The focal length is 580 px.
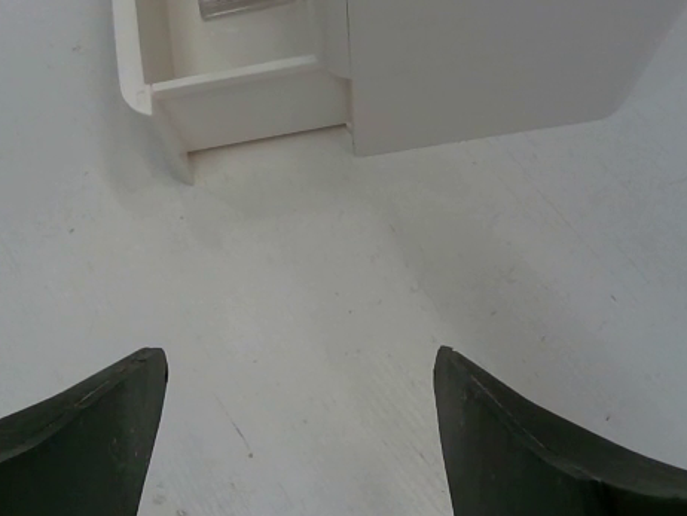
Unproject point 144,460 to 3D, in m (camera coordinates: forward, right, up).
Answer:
(0.130, -0.046, -0.047)

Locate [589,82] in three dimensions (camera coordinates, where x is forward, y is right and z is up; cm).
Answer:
(34.1, 13.9, 9.9)

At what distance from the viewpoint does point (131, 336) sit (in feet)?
1.114

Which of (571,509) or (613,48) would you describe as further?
(613,48)

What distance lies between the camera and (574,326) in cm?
33.1

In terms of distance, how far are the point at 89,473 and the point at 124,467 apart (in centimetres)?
1.7

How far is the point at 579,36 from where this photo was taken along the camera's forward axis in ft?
0.997

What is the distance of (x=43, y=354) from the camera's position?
33.8cm

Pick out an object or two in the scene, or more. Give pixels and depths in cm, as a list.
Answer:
- open drawer (249, 98): 33.3 cm

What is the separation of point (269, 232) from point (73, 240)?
0.414ft

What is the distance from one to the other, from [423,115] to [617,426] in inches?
8.00

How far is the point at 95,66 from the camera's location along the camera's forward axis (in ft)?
1.361

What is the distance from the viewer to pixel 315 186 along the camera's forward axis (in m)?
0.371

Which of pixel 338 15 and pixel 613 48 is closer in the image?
pixel 338 15

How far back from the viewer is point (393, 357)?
32.8 cm

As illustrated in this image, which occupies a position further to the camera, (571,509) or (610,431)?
(610,431)

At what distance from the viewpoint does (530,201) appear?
36.1 cm

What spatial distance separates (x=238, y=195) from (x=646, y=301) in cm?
25.0
